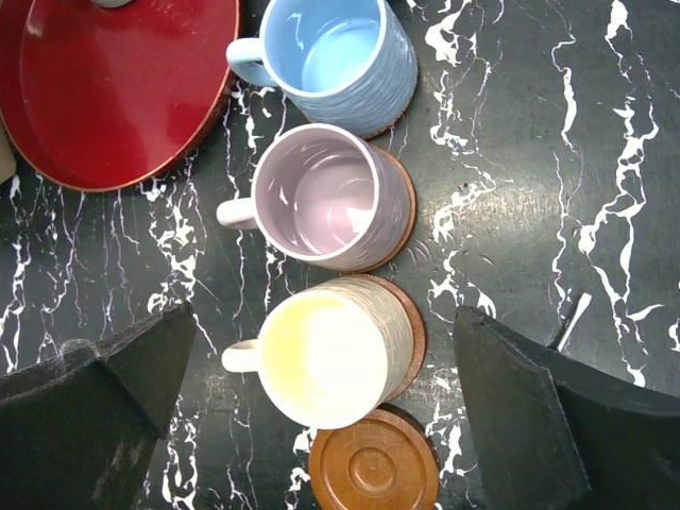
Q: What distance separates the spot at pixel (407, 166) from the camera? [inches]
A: approx. 15.0 inches
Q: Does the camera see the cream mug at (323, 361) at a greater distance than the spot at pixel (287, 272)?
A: no
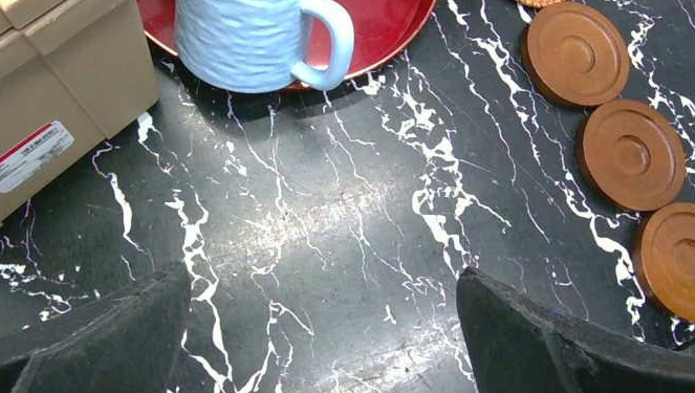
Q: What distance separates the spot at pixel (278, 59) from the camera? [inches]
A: approx. 12.7 inches
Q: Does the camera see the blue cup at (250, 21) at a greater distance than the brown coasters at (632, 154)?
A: no
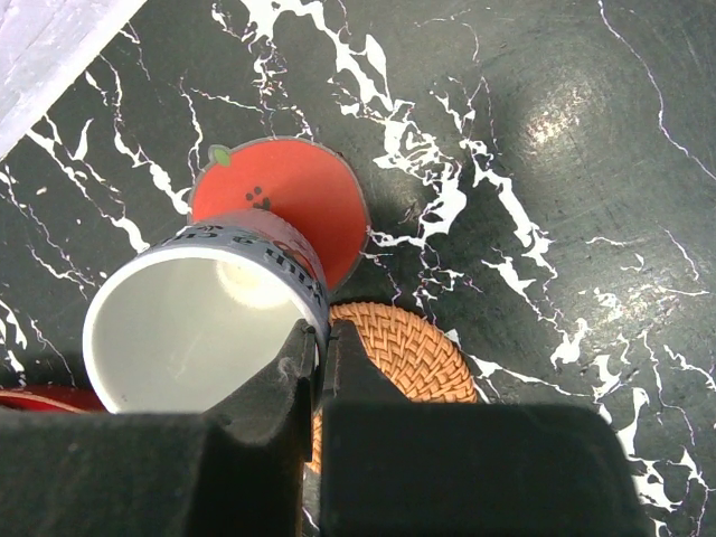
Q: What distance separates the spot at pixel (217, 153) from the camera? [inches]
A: approx. 8.7 inches
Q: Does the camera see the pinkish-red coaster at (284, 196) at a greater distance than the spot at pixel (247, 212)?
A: yes
